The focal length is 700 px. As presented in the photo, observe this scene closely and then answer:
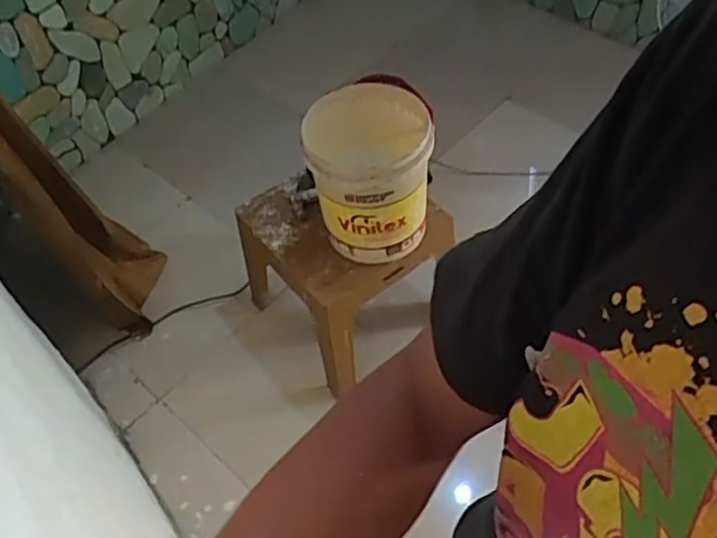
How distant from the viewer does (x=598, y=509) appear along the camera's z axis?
296 millimetres

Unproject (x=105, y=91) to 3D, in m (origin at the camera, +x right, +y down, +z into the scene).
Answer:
(-0.907, -0.639, 2.523)

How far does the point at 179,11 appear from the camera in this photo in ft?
8.148

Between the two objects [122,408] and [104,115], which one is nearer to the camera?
[122,408]

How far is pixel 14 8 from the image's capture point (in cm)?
200.1

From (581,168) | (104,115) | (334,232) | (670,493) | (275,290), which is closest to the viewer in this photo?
(670,493)

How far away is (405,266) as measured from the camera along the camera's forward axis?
1.808 m

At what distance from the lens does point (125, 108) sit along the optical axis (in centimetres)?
266.8

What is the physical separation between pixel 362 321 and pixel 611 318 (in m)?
1.910

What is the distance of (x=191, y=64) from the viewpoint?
9.155ft

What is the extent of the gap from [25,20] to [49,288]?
0.815 m

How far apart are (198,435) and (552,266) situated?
6.426 ft

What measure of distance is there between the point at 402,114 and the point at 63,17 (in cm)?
116.4

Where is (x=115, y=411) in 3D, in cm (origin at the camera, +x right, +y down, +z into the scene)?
(-71.1, 41.6, 205.3)

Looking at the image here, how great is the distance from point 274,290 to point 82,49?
39.35 inches

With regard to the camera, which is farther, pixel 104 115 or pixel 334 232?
pixel 104 115

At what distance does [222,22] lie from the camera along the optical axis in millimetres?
2725

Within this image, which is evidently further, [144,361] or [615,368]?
[144,361]

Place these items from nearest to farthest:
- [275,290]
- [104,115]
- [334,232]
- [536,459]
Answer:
1. [536,459]
2. [334,232]
3. [275,290]
4. [104,115]

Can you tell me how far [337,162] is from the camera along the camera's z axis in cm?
162.1

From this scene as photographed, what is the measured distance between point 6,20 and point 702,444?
2251 millimetres

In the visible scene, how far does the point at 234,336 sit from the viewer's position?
228.5 cm

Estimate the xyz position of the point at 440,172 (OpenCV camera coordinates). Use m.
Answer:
(0.285, -0.338, 2.454)
